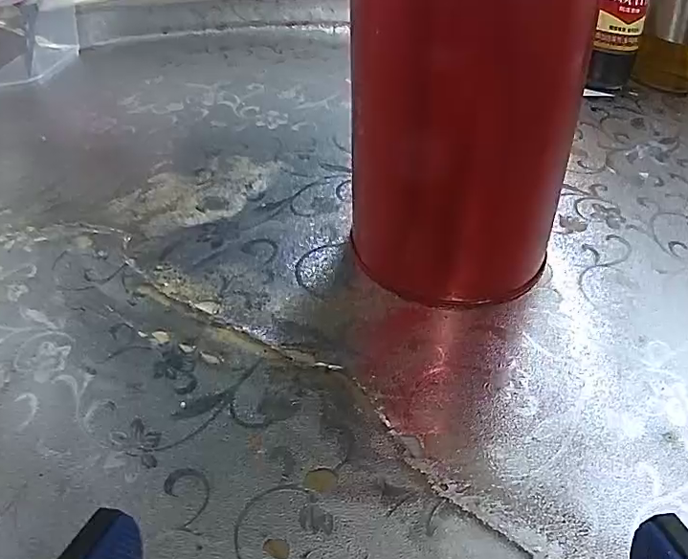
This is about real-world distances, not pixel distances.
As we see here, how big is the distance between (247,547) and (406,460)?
0.06m

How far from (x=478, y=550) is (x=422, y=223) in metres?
0.11

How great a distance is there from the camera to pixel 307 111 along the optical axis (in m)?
0.34

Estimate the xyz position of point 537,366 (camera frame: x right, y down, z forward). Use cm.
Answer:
(6.9, 3.1, 20.3)

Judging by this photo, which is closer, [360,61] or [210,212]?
[360,61]

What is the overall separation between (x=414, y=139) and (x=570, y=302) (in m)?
0.10

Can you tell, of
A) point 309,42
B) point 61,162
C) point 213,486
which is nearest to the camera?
point 213,486

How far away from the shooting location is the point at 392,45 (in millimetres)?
173

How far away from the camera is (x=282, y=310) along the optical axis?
0.744ft

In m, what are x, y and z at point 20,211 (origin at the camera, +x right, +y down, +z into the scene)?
(-0.175, -0.040, 0.284)

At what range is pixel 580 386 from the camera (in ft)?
0.64

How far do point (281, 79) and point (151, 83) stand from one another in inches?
3.73

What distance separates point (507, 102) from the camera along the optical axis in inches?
6.86

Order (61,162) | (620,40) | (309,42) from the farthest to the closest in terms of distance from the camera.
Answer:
(309,42), (620,40), (61,162)

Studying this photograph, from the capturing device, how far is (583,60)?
6.92 inches

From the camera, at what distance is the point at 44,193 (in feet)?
0.96

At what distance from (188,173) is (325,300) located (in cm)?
12.0

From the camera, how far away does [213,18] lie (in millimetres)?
496

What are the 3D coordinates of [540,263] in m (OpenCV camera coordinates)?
(0.081, -0.007, 0.236)

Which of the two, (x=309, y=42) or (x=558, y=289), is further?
(x=309, y=42)

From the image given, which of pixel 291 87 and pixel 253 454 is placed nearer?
pixel 253 454

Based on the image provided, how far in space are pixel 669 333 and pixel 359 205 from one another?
13.6 cm

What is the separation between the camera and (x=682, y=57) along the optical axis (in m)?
0.40
